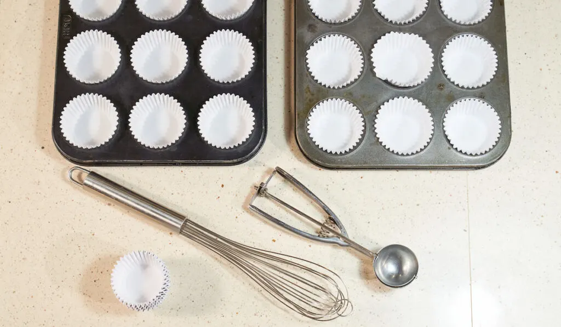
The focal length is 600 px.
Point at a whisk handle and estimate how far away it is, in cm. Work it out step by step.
Location: (127, 197)
Edges: (69, 170), (182, 223)
Size in the image = √((182 - 69)² + (223 - 170)²) = 125 px
Actual size ≈ 14.4 cm
Depth = focal length · actual size / size in the image = 600 · 14.4 / 125 = 69.1 cm
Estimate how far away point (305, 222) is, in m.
0.72
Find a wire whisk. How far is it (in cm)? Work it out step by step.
Location: (252, 261)
Edges: (70, 169), (351, 310)
Size in the image = √((351 - 70)² + (310 - 169)²) = 314 px
Actual size ≈ 37.0 cm
Depth = focal length · actual size / size in the image = 600 · 37.0 / 314 = 70.7 cm
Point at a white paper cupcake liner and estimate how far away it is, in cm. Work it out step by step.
Location: (140, 281)
Edges: (126, 254), (154, 308)
Size in the image = √((154 - 126)² + (308 - 254)²) = 61 px
Actual size ≈ 6.9 cm
Depth = focal length · actual size / size in the image = 600 · 6.9 / 61 = 67.9 cm
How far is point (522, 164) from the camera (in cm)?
73.9
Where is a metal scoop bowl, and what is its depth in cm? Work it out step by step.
Location: (396, 265)
Edges: (373, 260), (418, 272)
Size in the image = √((418 - 373)² + (272 - 260)²) = 47 px
Actual size ≈ 5.4 cm
Depth = focal length · actual size / size in the image = 600 · 5.4 / 47 = 68.9 cm
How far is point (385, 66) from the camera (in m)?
0.74
